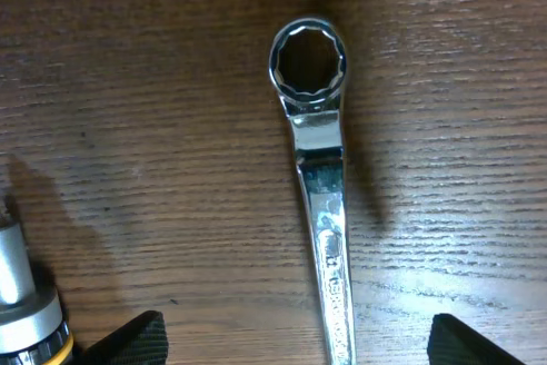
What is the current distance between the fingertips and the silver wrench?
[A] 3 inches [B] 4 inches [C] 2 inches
[A]

